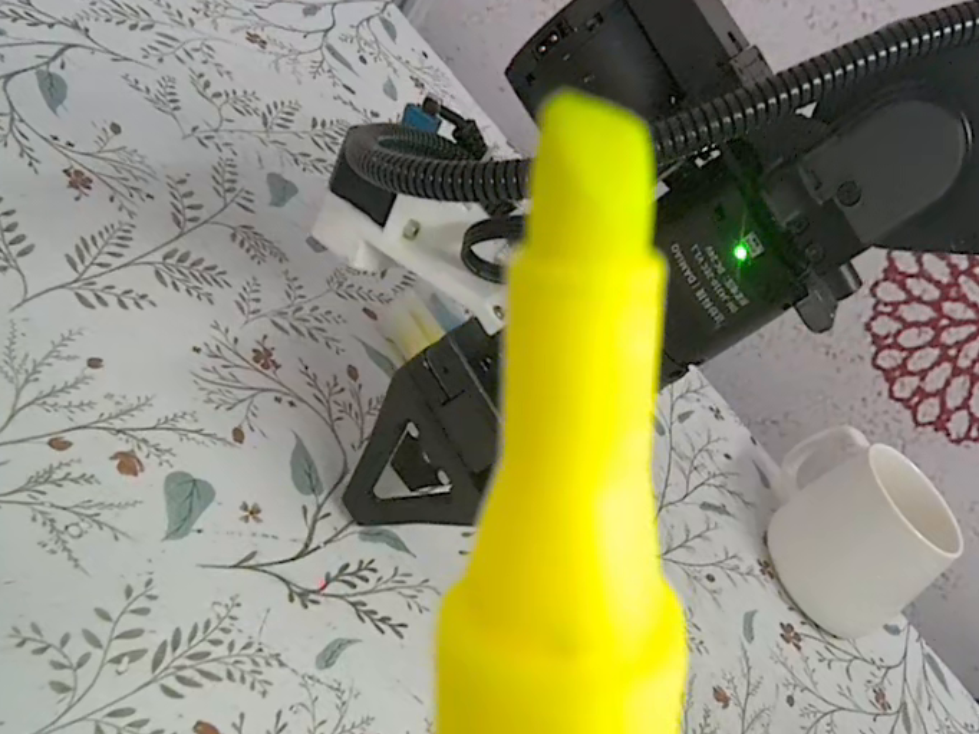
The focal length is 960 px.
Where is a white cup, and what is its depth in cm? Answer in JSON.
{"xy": [867, 542], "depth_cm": 57.8}
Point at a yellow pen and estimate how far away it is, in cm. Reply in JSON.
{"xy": [580, 644], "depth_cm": 5.6}
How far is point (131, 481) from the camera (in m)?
0.352
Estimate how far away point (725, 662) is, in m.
0.511
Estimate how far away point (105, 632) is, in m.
0.313
